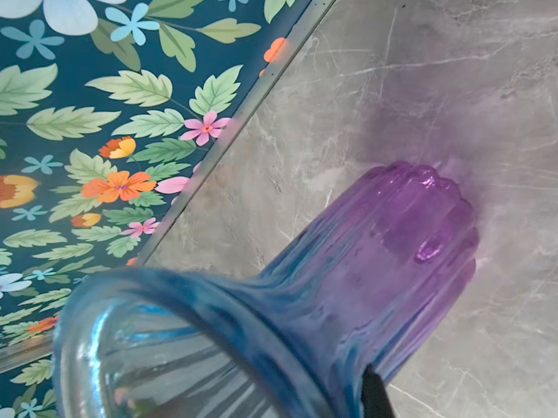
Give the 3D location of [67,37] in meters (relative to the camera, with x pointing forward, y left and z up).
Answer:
(0.268, 0.147, 0.115)

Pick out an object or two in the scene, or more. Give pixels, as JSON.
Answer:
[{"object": "blue-and-purple vase", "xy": [402, 245]}]

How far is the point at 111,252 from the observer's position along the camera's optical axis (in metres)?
0.599

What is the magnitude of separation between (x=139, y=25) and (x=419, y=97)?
0.223m

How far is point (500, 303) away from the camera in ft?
0.735

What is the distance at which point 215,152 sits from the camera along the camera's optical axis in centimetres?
45.0

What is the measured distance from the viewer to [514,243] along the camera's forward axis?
0.697ft

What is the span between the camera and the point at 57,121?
0.329 metres

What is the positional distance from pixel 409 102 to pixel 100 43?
0.243 meters

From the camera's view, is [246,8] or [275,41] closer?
[246,8]

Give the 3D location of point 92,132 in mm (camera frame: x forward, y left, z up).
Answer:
(355, 173, 69)

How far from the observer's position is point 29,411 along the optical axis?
2.761 feet

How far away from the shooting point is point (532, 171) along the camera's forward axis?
0.200 metres

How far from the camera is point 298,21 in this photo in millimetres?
320

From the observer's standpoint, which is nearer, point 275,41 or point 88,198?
point 275,41

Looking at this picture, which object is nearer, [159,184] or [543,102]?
[543,102]

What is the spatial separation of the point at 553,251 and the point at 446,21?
17.1 centimetres

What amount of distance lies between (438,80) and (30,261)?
21.95 inches
